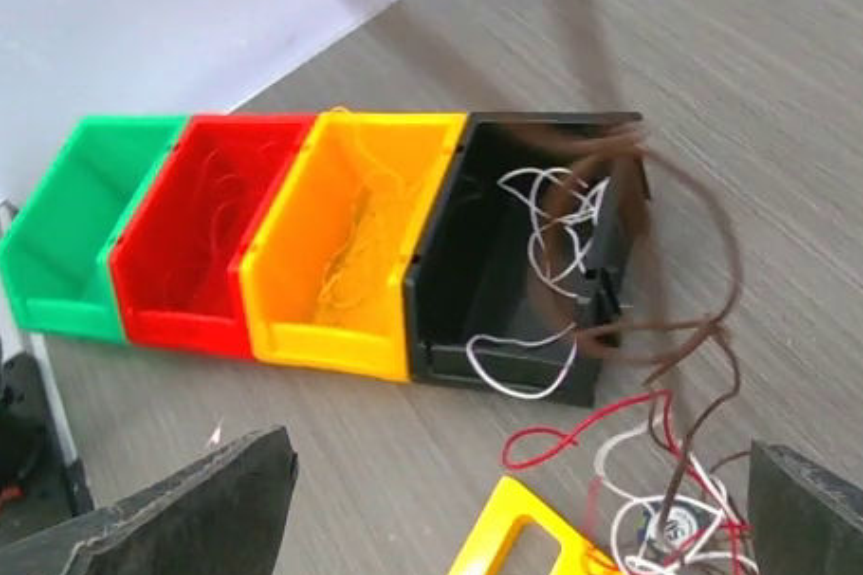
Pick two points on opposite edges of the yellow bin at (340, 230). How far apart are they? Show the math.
Actual span ~ 18.3 cm
Edges: (315, 367), (370, 115)
Apparent span = sqrt((370 - 315)**2 + (367 - 115)**2) = 258 px
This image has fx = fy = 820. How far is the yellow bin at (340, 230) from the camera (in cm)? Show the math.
Depth = focal length * actual span / apparent span = 820 * 18.3 / 258 = 58.2 cm
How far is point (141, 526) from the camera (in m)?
0.096
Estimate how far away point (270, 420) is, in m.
0.571
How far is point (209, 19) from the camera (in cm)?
77.9
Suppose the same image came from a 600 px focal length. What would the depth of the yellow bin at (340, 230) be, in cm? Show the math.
Depth = focal length * actual span / apparent span = 600 * 18.3 / 258 = 42.6 cm
